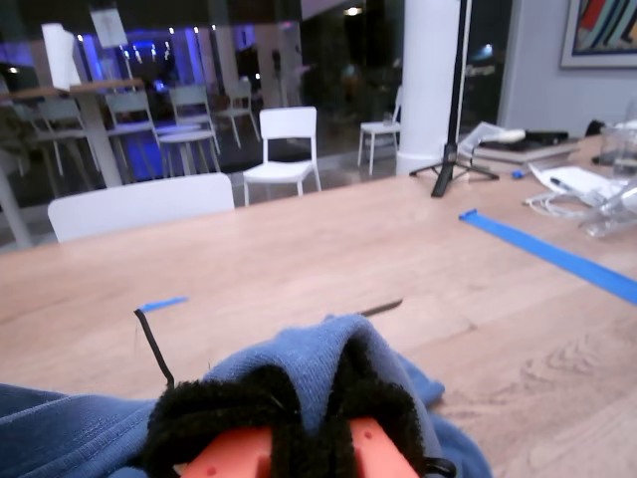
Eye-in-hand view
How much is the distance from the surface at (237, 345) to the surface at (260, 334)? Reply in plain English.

Best guess: 0.030 m.

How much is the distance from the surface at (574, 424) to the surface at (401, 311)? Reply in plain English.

Best guess: 0.185 m.

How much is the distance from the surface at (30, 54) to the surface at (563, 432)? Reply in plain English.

Best guess: 2.946 m.

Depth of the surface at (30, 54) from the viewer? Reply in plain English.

Depth: 2.118 m.

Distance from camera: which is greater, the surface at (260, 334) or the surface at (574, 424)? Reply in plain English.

Looks like the surface at (260, 334).

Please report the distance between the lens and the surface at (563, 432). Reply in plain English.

Roughly 0.251 m from the viewpoint.

